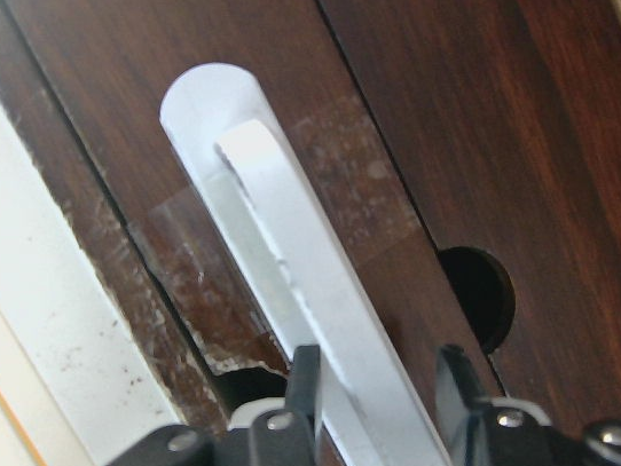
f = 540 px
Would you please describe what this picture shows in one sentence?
A gripper's black fingers are near a long white handle fixed to dark brown wood-look panels, with clear tape on the surface and a white strip at the left.

I'm wondering how far the white handle @ <298, 270> is from the spot at <590, 373>.
about 12.2cm

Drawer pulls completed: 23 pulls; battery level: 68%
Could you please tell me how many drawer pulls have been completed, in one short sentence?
23 drawer pulls have been completed.

What is the distance between the camera and the white handle @ <298, 270>?
about 12.7cm

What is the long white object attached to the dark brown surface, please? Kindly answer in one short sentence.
It is a handle.

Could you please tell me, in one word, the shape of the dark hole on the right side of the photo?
Semicircular

